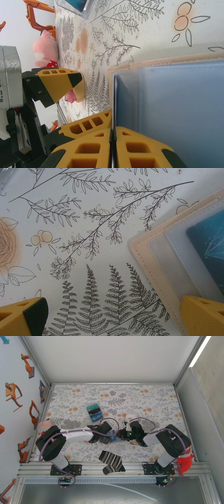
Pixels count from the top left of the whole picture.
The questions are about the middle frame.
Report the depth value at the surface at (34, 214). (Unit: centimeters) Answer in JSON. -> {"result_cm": 11.0}
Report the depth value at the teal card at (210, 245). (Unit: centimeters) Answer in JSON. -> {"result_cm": 8.7}
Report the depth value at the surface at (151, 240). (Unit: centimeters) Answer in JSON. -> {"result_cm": 9.7}
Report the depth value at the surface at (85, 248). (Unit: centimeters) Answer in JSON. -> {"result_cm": 10.5}
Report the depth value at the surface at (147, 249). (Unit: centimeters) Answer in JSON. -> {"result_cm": 9.8}
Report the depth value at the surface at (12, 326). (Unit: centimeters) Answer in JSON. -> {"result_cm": 6.4}
